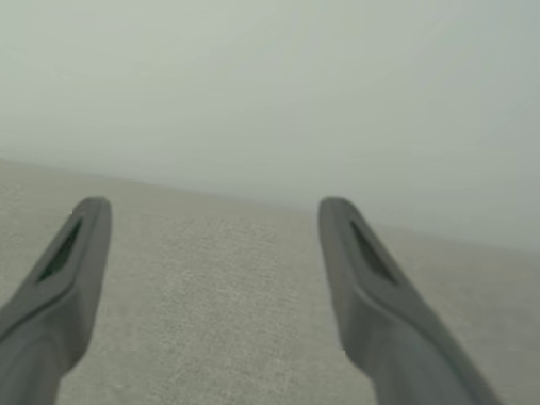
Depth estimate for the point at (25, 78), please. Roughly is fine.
I'd say 0.72 m.
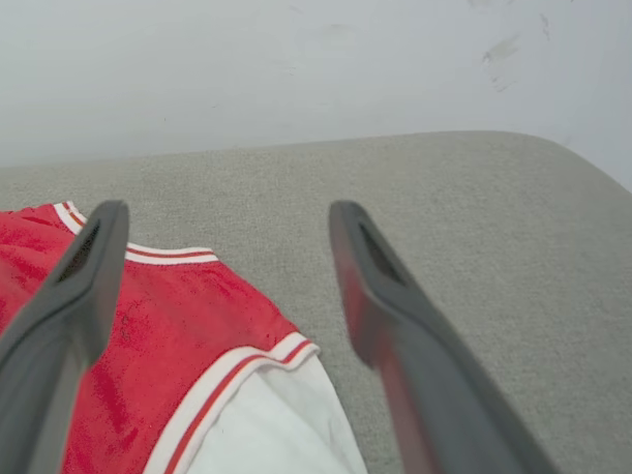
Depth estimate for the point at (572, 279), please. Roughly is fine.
I'd say 0.36 m.
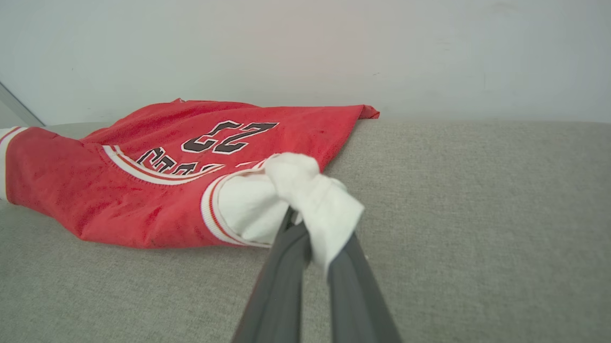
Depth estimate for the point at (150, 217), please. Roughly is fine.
I'd say 0.22 m.
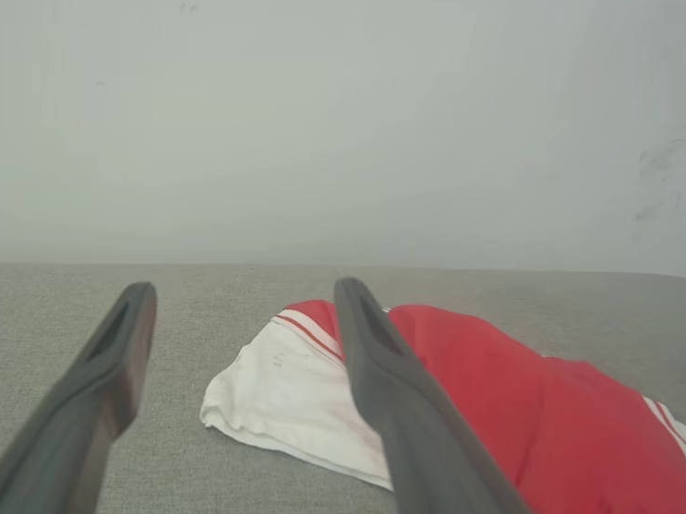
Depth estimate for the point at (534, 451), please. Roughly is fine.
I'd say 0.24 m.
